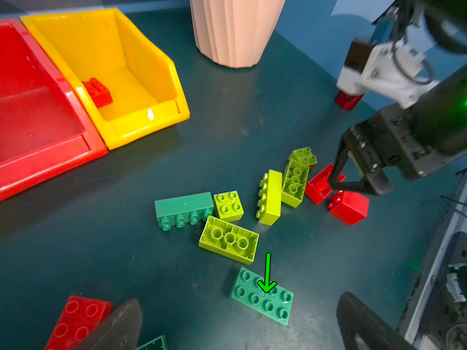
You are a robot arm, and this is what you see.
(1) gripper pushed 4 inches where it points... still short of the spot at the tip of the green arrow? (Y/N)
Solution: N
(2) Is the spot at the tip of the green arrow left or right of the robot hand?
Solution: Right
